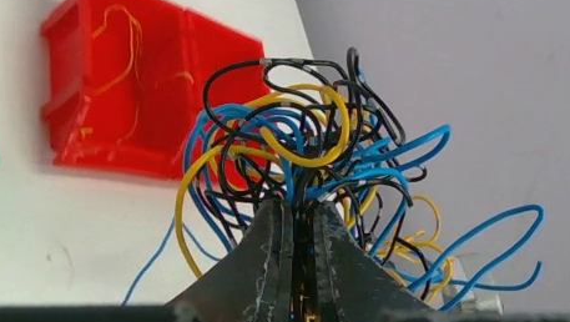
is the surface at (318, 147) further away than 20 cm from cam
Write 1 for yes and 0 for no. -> 0
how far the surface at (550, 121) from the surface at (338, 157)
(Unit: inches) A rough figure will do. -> 27 in
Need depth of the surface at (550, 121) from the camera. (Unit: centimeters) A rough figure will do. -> 72 cm
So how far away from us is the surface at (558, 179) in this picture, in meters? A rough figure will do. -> 0.71 m
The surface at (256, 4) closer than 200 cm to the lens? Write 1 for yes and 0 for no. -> 1
